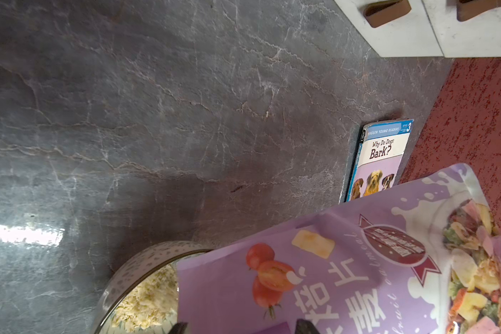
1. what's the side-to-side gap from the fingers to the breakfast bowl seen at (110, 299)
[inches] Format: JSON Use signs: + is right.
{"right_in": -2.9}
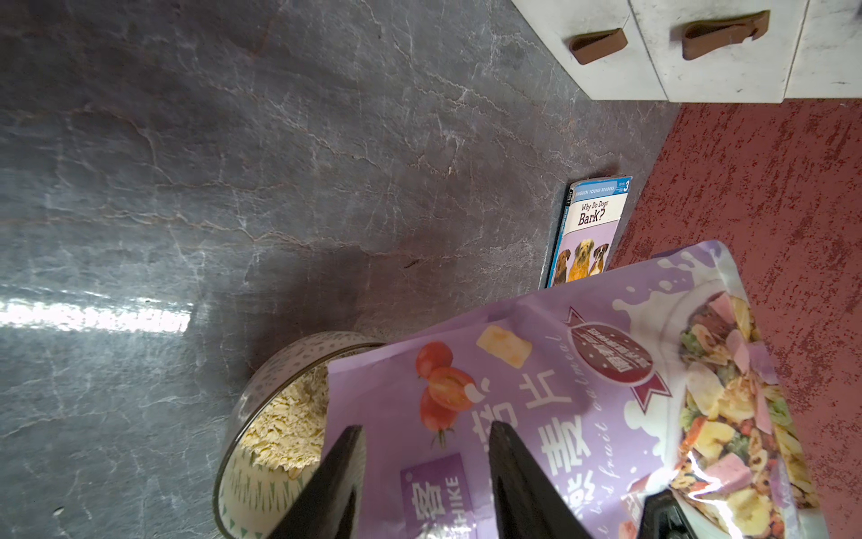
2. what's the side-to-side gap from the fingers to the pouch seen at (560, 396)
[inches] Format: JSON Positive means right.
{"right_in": 2.2}
